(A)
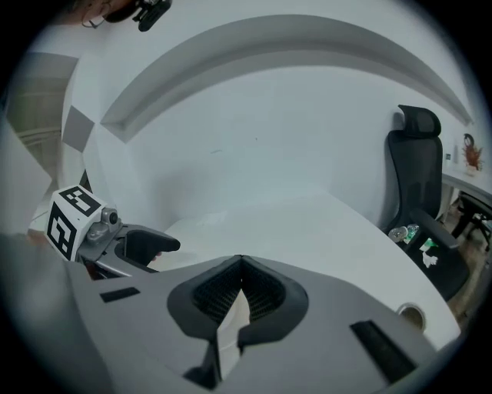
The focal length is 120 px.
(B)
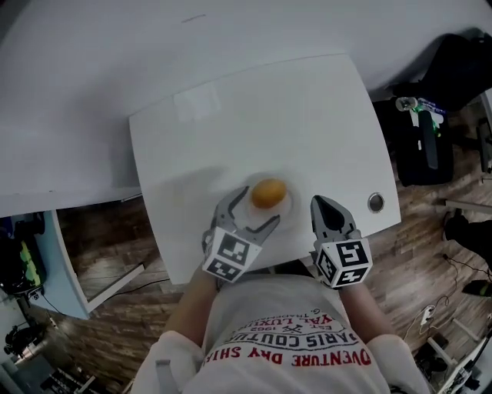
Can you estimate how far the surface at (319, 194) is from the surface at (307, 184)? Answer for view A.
~7.2 cm
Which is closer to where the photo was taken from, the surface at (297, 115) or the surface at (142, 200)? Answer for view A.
the surface at (297, 115)
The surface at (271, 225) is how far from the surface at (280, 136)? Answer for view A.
~33.0 cm
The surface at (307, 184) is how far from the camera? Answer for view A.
~45.6 cm
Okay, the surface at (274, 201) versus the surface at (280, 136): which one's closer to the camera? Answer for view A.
the surface at (280, 136)
